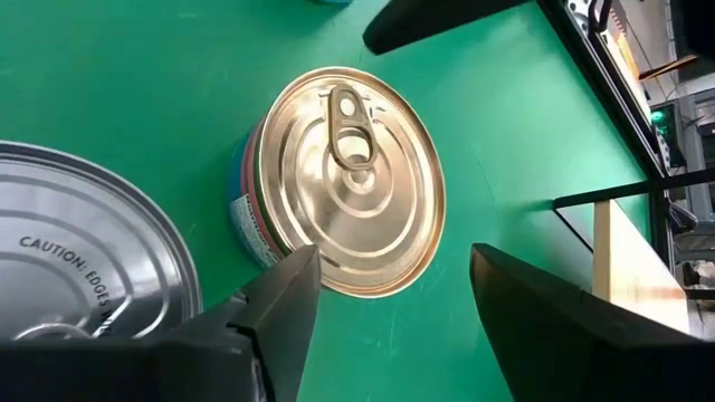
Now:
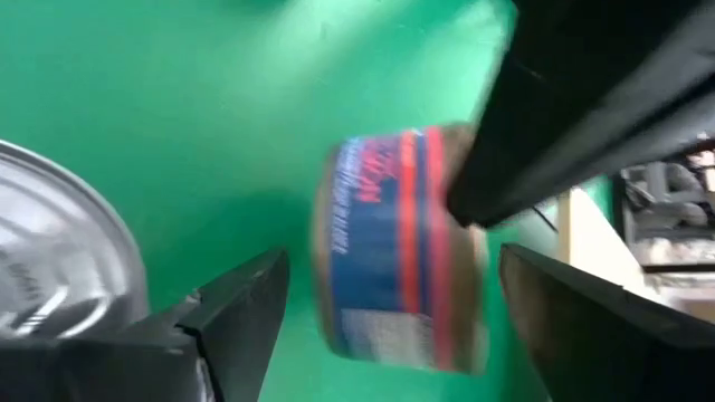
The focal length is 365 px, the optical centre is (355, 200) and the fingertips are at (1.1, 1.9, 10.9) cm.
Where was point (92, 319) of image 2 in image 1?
[156, 322]
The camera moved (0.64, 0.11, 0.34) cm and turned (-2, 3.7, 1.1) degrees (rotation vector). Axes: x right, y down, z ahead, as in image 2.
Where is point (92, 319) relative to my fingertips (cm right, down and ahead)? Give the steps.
In image 1: (156, 322)
Lens distortion: small
With the camera's turn undone = (156, 322) rotated by (2, -3.7, -1.1) degrees = (129, 316)
Parallax in x = 129 - 92 = 37 px
Pixels from centre = 129 - 355 = -226 px
Depth = (focal length × move right - pixels from centre × move ahead) / parallax = (365 × 0.64 - (-226) × 0.34) / 37 = (233.6 - (-76.84)) / 37 = 310.44 / 37 = 8.4 cm
Right of the camera = (x - centre x) × depth / focal length = (92 - 355) × 8.4 / 365 = -6.1 cm
Down from the camera = (y - centre y) × depth / focal length = (319 - 200) × 8.4 / 365 = 2.7 cm
Offset = (right, down, depth) - fingertips = (-6.1, 2.7, 8.4) - (1.1, 1.9, 10.9) = (-7.2, 0.8, -2.5) cm
Between the fingers? no
